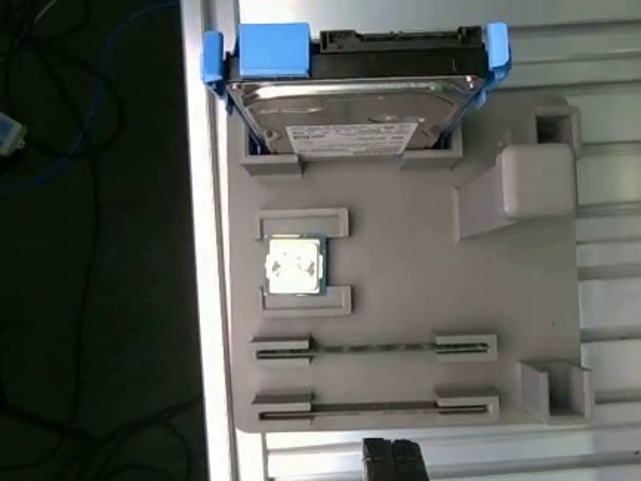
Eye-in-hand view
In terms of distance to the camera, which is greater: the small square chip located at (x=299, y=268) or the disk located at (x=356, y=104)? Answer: The small square chip
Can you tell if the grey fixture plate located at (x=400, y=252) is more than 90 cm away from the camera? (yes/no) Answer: No
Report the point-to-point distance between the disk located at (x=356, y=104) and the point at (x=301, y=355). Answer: 16.6 cm
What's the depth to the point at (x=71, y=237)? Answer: 122.5 cm
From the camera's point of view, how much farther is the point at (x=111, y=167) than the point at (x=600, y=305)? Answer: 86.2 cm
